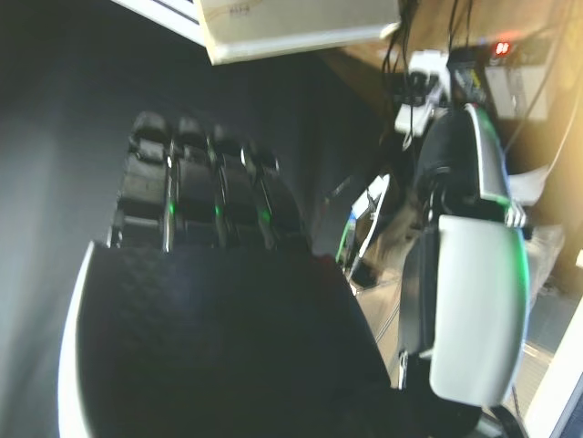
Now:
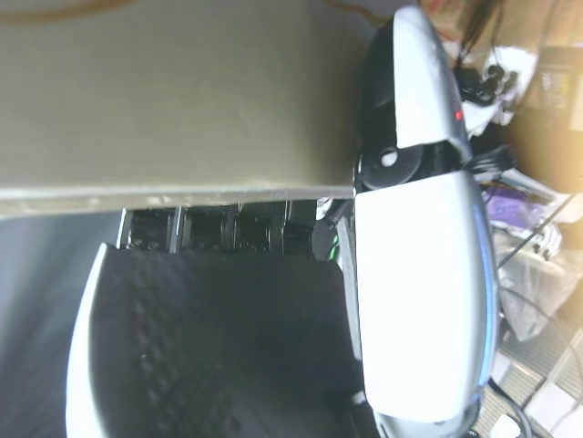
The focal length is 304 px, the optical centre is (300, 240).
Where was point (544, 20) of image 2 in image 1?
[448, 23]
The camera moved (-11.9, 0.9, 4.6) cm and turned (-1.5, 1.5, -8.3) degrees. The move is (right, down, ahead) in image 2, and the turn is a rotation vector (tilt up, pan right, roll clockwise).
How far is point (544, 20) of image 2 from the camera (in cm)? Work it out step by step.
In image 1: (448, 23)
Lens distortion: too large to triangulate
Depth by eye ≈ 55.2 cm
